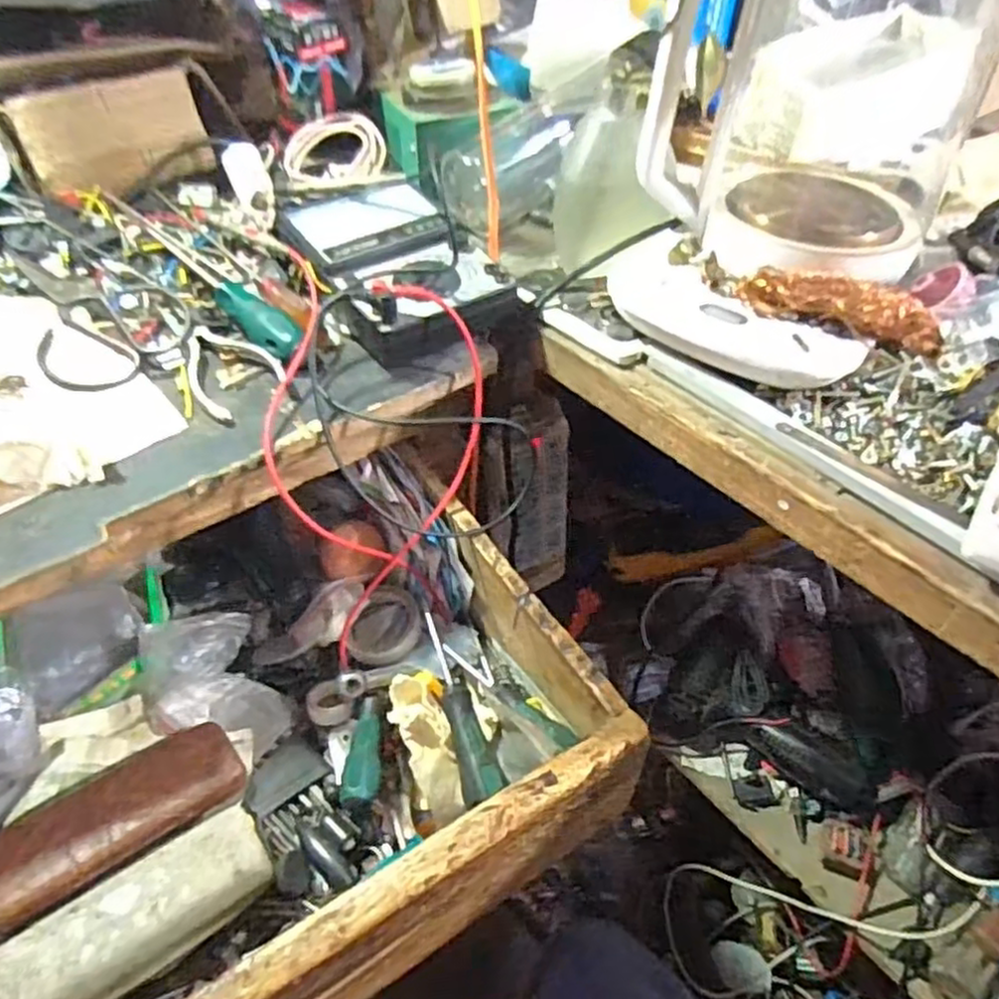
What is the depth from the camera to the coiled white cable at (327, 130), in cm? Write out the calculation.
Edges: (283, 150), (387, 150)
True size across the view ~ 9.2 cm
Apparent size = 387 - 283 = 104 px
Focal length ~ 730 px
Depth = focal length * true size / apparent size = 730 * 9.2 / 104 = 64.6 cm
